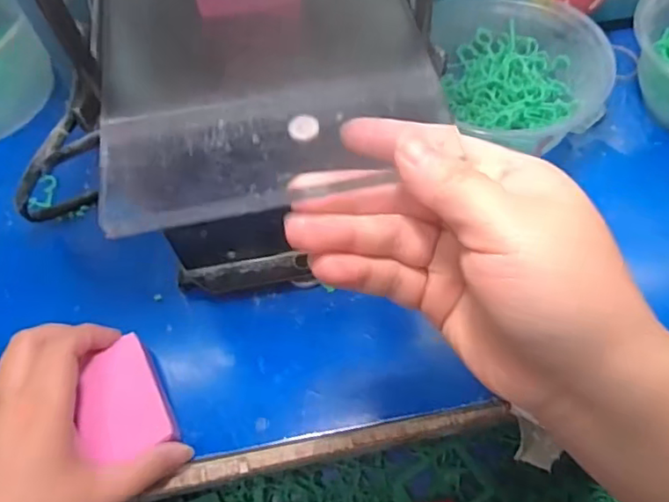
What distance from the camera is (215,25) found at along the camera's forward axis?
270mm

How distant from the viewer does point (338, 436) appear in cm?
32.1

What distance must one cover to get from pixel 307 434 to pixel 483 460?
0.557 feet

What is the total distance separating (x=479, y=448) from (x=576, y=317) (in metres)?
0.289

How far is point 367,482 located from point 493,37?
0.341 meters

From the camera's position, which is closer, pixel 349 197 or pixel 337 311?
pixel 349 197

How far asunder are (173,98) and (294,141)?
0.059 meters

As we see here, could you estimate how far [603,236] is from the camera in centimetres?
19.1

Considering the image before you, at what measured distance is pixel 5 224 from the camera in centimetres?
41.6

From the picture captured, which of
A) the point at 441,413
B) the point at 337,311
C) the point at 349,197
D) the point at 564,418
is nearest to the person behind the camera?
the point at 564,418

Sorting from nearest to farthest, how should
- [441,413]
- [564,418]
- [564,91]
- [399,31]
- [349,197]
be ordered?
1. [564,418]
2. [349,197]
3. [399,31]
4. [441,413]
5. [564,91]

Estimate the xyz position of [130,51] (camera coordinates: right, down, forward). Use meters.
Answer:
(-0.089, -0.086, 0.267)

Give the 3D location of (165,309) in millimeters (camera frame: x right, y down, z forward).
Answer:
(-106, 38, 372)

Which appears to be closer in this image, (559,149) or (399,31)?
(399,31)

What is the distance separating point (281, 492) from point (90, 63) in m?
0.327

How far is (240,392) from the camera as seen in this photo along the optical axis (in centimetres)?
33.9

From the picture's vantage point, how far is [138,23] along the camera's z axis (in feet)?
0.906

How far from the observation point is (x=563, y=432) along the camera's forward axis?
0.196 metres

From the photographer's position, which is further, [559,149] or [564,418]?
[559,149]

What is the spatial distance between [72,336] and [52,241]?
0.125m

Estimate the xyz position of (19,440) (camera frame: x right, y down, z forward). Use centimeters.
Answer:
(-14.9, 9.0, 27.7)

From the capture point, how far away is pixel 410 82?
0.795 ft

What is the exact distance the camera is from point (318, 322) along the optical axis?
0.357 m
